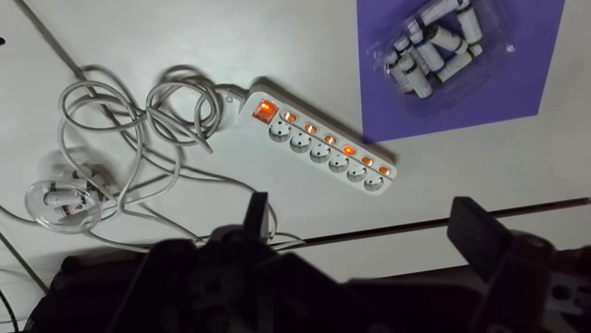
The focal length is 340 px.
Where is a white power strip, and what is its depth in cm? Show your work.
Position in the image: (288, 127)
Opposite edges: (305, 163), (328, 124)
Size in the image = √((328 − 305)² + (163 − 124)²) = 45 px
Physical size ≈ 8.2 cm
Distance from the camera = focal length × physical size / size in the image = 340 × 8.2 / 45 = 62.0 cm
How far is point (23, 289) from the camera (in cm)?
78.6
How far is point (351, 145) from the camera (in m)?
0.603
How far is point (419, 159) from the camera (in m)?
0.676
